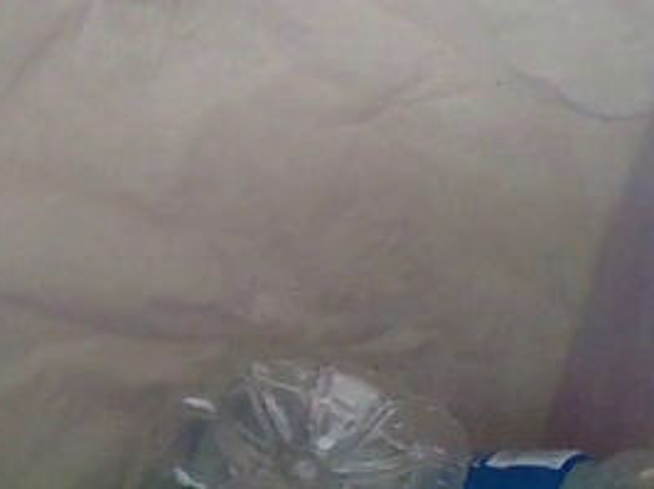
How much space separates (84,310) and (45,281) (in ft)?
0.04

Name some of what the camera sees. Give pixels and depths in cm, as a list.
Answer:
- pink-purple liner (212, 65): 13.8 cm

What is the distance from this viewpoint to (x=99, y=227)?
6.03 inches

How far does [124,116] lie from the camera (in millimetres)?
139

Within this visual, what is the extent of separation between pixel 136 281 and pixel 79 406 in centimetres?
3.3

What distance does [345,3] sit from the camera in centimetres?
13.4

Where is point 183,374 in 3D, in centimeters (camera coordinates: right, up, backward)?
(-3.0, -2.7, -19.7)

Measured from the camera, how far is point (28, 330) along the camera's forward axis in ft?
0.53

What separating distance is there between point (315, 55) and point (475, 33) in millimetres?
23

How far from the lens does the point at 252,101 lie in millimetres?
146

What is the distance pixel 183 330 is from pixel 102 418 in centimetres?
2.5

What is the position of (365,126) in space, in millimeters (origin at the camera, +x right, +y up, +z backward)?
(6, 19, -155)

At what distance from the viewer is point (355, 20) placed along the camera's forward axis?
0.14m

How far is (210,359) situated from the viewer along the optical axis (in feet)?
0.65

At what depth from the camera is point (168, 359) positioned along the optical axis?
192 mm
